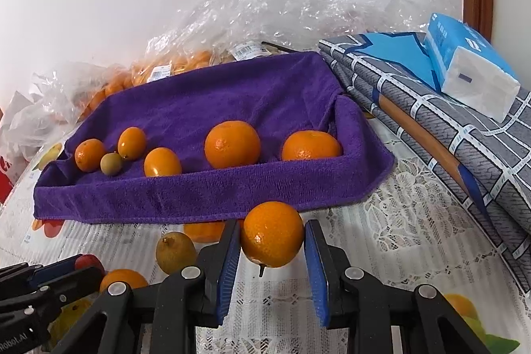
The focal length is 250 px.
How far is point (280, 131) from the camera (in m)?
0.225
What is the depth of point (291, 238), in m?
0.108
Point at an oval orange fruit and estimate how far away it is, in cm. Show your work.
Position in the image: (306, 145)
Opposite edges: (283, 146), (339, 143)
Size in pixels = sqrt((339 - 283)^2 + (146 - 143)^2) = 56 px
Physical size ≈ 3.9 cm
Distance from the camera = focal length * physical size / size in pixels = 250 * 3.9 / 56 = 17.4 cm
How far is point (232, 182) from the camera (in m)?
0.150
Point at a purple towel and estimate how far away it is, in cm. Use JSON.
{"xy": [293, 92], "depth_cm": 26.6}
